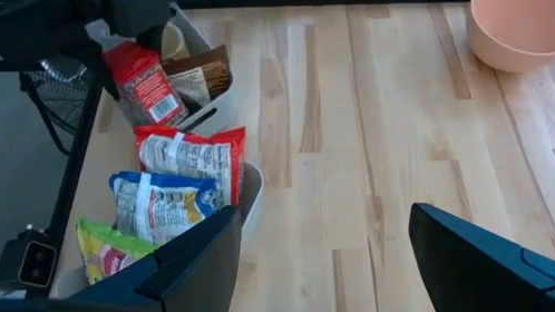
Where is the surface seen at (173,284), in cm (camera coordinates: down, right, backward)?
(2.2, -1.8, -6.3)

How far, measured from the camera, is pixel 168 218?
352 millimetres

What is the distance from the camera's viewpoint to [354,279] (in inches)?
15.87

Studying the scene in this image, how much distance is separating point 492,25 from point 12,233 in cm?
154.4

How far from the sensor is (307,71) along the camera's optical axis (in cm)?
54.6

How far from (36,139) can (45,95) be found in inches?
12.77

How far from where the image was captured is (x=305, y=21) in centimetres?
59.6

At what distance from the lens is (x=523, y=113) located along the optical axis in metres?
0.492

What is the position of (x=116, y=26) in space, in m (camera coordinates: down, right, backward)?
(-0.101, -0.125, -0.292)

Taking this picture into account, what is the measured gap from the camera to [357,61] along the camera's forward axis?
1.806ft

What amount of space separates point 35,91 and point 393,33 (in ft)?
3.936

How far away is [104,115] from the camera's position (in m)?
0.525

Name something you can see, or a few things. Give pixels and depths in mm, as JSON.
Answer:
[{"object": "pink bowl", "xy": [524, 22], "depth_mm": 525}, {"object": "white bin", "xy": [251, 192], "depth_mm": 402}, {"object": "wooden table", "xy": [390, 132], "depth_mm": 490}, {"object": "red container", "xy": [146, 85], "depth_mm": 373}]

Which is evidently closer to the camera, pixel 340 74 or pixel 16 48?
pixel 16 48

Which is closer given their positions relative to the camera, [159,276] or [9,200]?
[159,276]

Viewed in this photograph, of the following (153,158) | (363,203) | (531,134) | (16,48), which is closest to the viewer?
(16,48)

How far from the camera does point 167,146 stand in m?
0.376

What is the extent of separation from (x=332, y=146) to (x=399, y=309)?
0.213m
